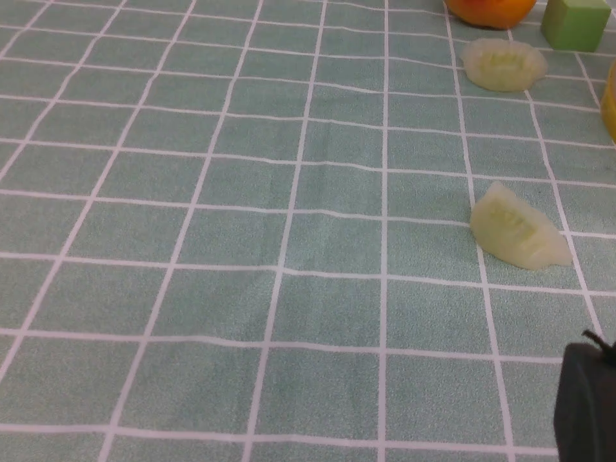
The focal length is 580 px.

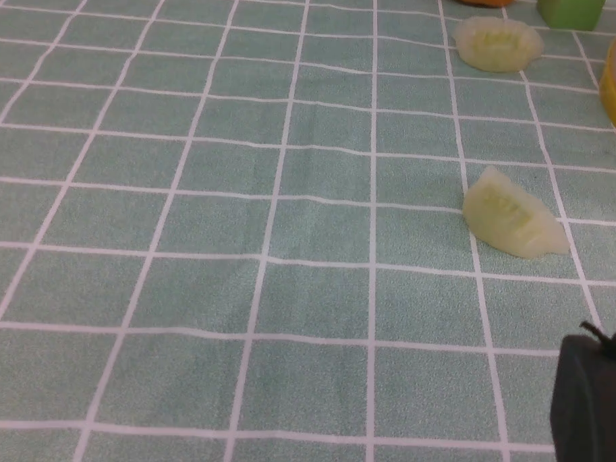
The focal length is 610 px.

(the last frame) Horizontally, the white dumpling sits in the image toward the right.
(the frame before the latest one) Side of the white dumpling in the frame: right.
